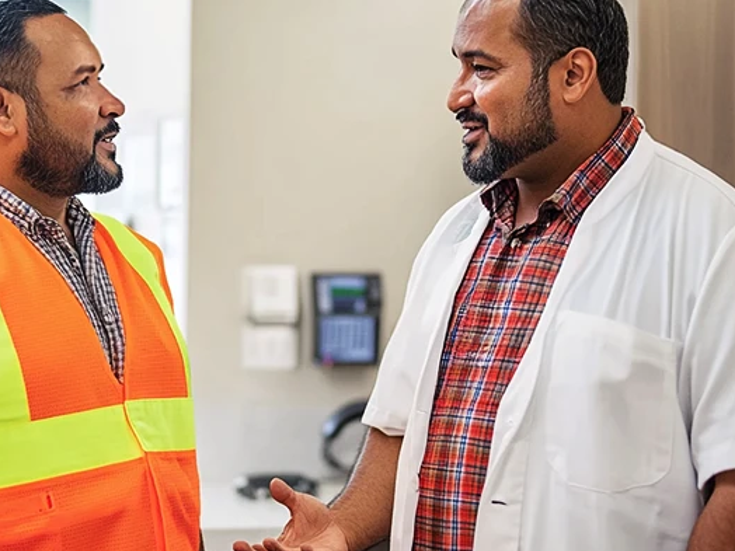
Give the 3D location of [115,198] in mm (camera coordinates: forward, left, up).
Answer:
(4726, 884, 271)

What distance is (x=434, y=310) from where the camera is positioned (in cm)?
196

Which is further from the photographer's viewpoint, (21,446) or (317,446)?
(317,446)

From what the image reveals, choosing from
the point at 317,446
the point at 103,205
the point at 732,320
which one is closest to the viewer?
the point at 732,320

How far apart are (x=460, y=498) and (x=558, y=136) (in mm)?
499

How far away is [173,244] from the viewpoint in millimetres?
3503

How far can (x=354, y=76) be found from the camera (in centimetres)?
335

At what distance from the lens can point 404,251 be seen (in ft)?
11.2

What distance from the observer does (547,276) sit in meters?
1.81

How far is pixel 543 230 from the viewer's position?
6.13ft

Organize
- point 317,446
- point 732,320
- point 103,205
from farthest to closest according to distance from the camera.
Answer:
point 103,205 > point 317,446 > point 732,320

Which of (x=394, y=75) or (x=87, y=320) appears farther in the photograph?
(x=394, y=75)

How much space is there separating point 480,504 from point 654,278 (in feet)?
1.18

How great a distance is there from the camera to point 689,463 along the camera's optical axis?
1.67m

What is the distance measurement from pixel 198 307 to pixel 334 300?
13.0 inches

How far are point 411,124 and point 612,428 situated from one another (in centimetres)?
182

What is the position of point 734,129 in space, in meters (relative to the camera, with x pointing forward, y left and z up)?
(3.20, -0.86, 0.34)

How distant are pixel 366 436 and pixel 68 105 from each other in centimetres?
68

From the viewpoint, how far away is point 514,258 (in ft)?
6.19

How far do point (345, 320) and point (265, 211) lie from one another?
1.09ft

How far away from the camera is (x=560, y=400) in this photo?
1.70m

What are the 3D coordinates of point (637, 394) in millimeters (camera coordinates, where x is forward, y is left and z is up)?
(1666, -328, -145)

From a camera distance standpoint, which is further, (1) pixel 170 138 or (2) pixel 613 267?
(1) pixel 170 138
